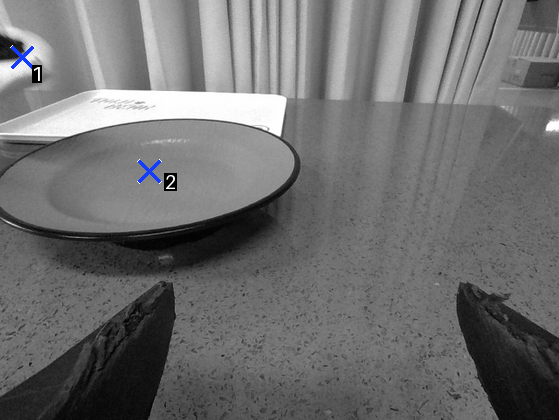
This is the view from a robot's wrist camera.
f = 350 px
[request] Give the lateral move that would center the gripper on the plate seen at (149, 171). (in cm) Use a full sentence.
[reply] The left/right displacement of the plate seen at (149, 171) relative to the tool tip is 13.1 cm left.
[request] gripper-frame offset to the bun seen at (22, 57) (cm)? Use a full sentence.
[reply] Seen from the gripper's frame, the fingertips reach the bun seen at (22, 57) by moving 21.7 cm left, 4.0 cm up and 22.8 cm forward.
